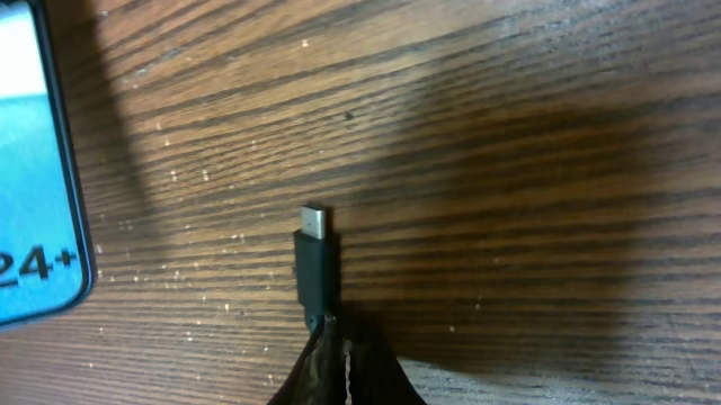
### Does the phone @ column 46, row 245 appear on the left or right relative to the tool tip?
Left

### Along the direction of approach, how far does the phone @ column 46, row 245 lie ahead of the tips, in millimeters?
11 millimeters

